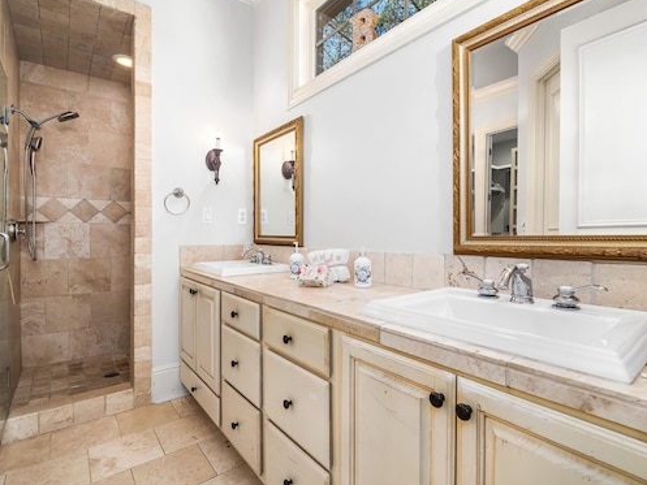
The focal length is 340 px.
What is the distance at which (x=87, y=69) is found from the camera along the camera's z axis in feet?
9.69

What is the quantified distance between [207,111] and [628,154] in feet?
7.88

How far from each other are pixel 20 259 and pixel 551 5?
12.1 feet

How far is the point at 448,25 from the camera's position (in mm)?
1377

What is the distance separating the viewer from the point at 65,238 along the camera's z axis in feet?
9.80

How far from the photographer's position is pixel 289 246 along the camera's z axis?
230cm

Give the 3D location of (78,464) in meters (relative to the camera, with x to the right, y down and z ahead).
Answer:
(-1.19, 1.08, 1.70)

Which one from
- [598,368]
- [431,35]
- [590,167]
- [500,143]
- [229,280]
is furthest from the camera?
[229,280]

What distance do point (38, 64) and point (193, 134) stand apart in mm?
1664

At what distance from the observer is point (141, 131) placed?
2210 mm

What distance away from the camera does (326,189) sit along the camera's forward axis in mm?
2022

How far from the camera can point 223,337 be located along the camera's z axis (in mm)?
1693

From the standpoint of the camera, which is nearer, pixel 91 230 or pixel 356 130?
pixel 356 130

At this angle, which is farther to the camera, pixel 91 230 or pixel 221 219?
pixel 91 230

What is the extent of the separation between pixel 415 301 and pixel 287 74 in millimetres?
1892

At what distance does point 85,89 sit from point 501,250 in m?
3.61

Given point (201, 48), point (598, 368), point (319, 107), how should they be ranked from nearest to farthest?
point (598, 368), point (319, 107), point (201, 48)

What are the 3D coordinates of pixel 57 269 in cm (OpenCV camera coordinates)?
(-226, 23, 297)

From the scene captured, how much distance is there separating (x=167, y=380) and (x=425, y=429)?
2065 millimetres

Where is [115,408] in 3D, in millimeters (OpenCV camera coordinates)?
(-1288, 1031, 2159)

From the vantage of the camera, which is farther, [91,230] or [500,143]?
[91,230]

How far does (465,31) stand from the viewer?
1318 millimetres

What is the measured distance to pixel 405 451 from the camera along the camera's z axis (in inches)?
32.1
